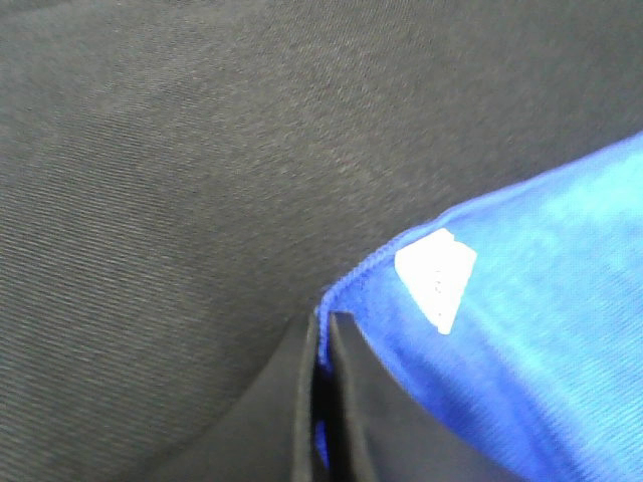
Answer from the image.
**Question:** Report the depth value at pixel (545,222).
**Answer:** 7.5 inches

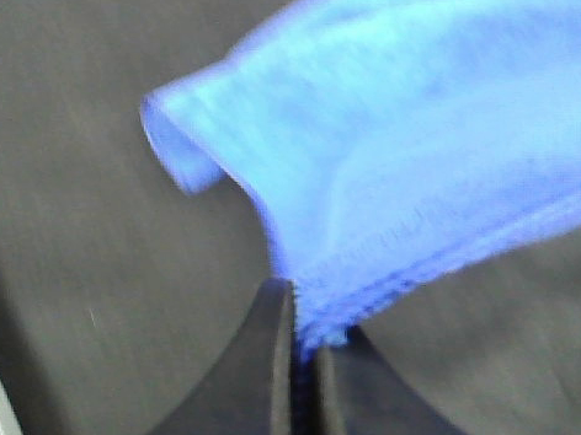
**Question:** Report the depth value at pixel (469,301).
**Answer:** 16.5 inches

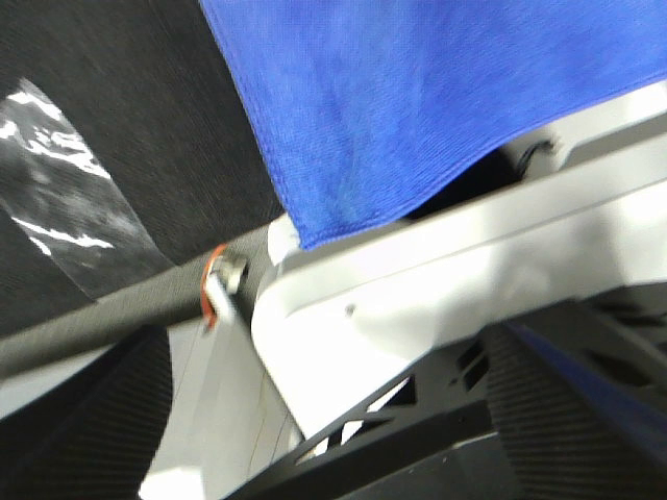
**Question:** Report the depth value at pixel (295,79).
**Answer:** 8.1 inches

